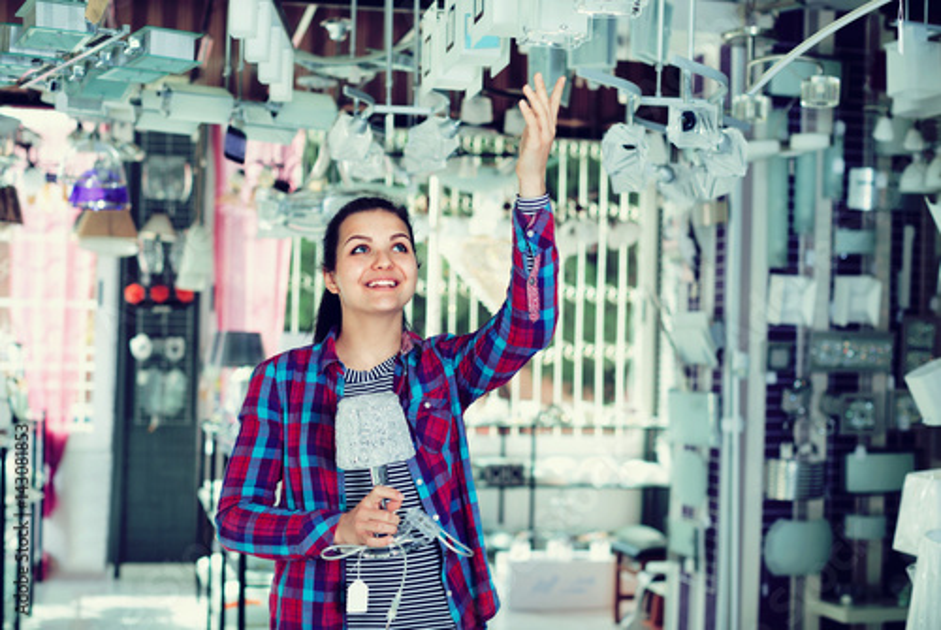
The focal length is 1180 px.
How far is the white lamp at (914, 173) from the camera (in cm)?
470.3
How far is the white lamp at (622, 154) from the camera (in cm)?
280.3
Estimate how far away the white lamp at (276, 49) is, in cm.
290.6
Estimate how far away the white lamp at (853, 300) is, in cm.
514.5
